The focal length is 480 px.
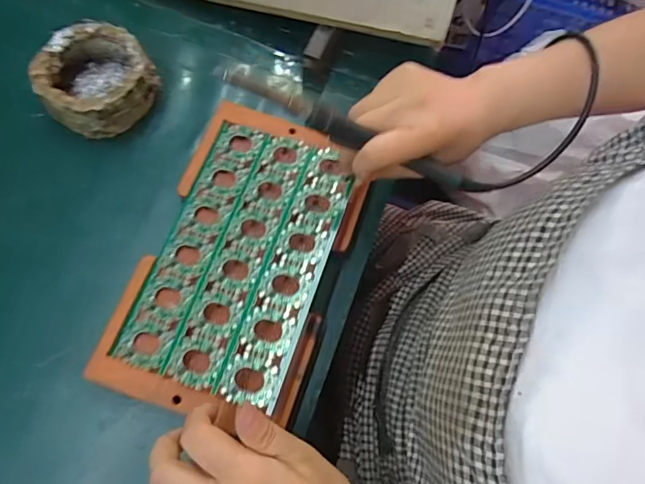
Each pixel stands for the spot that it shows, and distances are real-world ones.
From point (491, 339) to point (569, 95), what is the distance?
0.738ft

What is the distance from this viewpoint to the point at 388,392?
0.387 meters

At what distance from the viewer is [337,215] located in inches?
14.05

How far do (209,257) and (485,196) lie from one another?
2.064 ft

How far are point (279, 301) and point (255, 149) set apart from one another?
0.426 feet

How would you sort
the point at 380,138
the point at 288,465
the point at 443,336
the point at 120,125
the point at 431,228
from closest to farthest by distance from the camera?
1. the point at 288,465
2. the point at 380,138
3. the point at 443,336
4. the point at 120,125
5. the point at 431,228

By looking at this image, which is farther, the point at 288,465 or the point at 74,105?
the point at 74,105

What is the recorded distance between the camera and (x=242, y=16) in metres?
0.445

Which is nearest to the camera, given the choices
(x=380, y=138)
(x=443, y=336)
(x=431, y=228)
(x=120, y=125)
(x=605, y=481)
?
(x=605, y=481)

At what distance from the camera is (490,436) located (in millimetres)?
207

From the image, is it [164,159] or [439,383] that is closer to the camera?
[439,383]

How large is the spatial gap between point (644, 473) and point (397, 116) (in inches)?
8.92

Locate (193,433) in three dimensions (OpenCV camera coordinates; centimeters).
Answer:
(-7.1, 10.6, 26.3)

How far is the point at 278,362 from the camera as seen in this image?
0.317 m

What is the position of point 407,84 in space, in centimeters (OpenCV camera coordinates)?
(5.7, -10.6, 32.1)

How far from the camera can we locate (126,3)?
0.445 meters

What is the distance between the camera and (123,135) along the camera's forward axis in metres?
0.402

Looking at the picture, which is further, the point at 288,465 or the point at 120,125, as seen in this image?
the point at 120,125

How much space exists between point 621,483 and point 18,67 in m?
0.507

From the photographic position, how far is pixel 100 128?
1.277 ft

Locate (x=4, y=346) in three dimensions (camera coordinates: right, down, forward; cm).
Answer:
(-22.9, 7.5, 34.3)

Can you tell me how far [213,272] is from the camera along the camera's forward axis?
345 mm

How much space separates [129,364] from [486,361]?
0.233 meters
